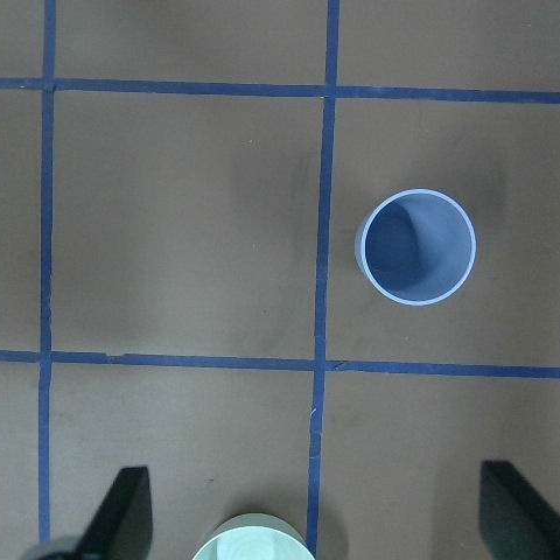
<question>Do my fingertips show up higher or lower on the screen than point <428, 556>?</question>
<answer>The fingertips are higher in the image.</answer>
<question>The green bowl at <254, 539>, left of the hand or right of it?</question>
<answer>The green bowl at <254, 539>? left.</answer>
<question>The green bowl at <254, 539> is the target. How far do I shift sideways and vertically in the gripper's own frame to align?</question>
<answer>Go 0.029 m to the left and 0.210 m down.</answer>
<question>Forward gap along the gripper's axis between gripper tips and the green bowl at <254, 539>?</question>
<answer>Roughly 0.317 m ahead of the tips.</answer>
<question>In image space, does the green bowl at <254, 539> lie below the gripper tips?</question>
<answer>Yes.</answer>
